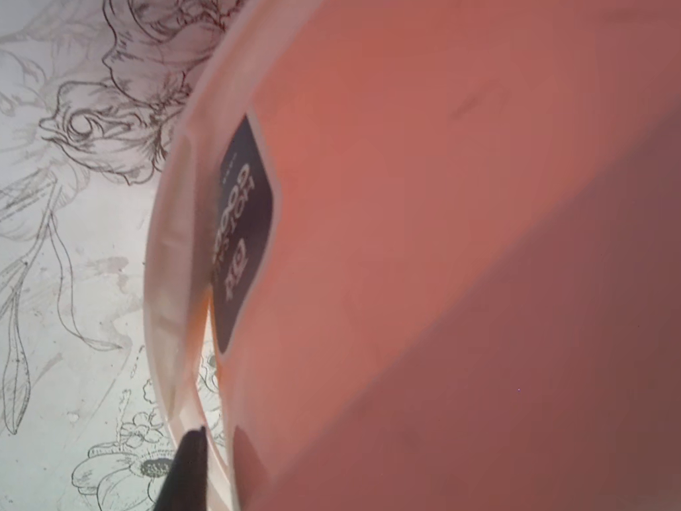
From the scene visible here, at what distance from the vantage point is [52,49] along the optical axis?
0.15m

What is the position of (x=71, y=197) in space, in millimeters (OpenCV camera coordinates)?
(-123, -24, 181)

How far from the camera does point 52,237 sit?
184 millimetres

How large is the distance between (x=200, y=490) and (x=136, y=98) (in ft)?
0.52

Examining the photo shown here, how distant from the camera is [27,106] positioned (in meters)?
0.16

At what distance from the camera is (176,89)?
0.18 meters

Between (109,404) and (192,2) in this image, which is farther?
(109,404)

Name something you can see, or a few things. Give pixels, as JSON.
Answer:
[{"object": "pink bucket", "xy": [514, 230]}]

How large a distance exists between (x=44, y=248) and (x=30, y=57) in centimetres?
8.1

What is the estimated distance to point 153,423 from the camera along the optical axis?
253 mm

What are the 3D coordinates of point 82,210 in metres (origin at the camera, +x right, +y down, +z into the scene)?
(-0.120, -0.019, 0.186)

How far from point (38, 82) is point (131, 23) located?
4.5cm

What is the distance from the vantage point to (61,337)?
0.21 meters

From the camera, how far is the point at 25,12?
14.5cm

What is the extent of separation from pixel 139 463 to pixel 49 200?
163 millimetres

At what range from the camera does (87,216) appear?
0.19m
